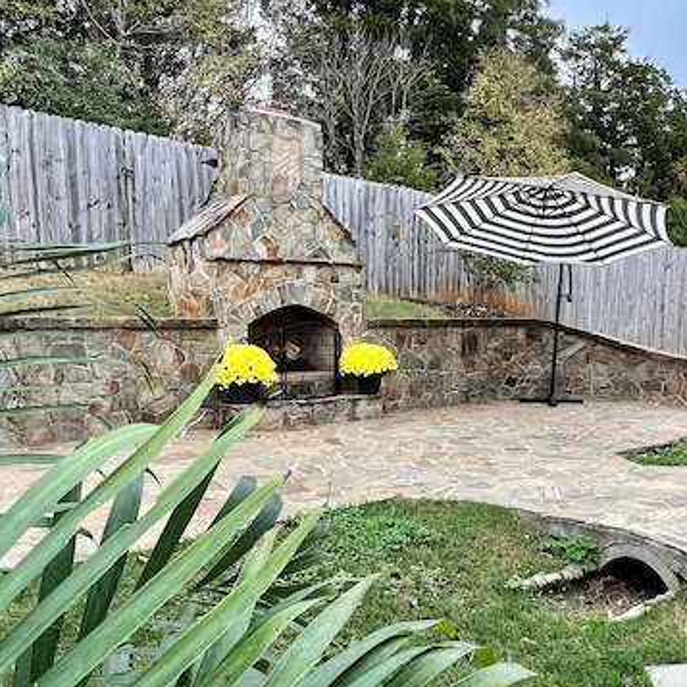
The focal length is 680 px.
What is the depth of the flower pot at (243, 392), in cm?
643.4
